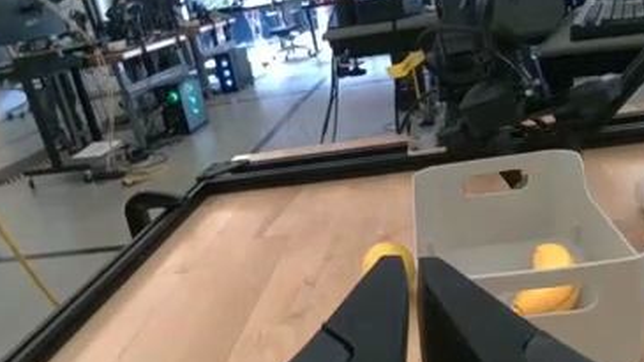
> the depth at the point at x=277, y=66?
approximately 564.3 cm
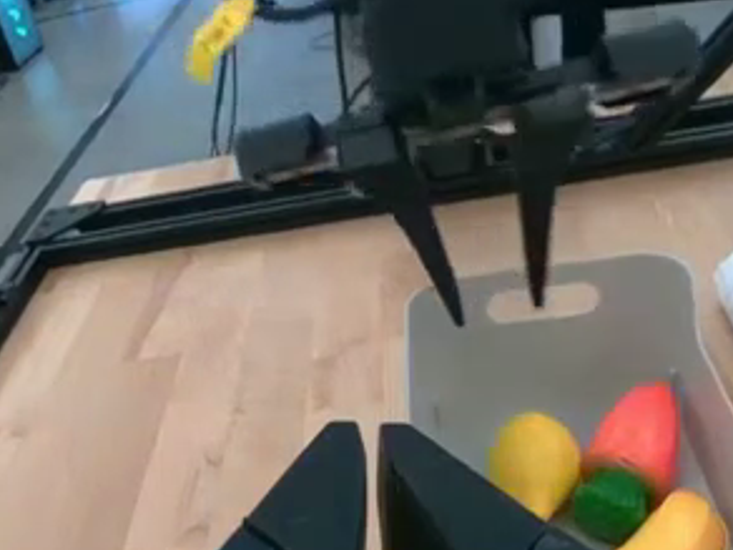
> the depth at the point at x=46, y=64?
approximately 467.7 cm
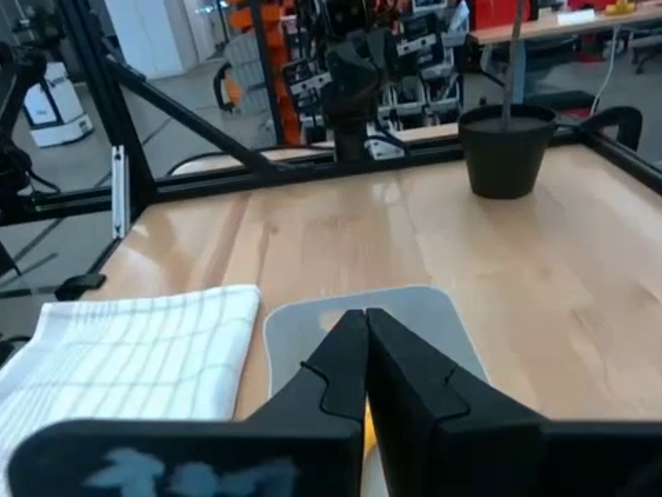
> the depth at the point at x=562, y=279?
approximately 44.6 cm
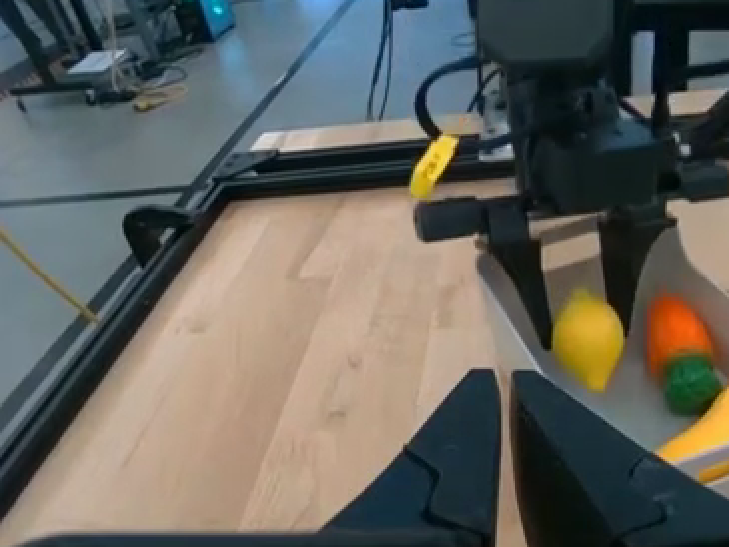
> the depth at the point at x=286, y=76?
approximately 394.5 cm
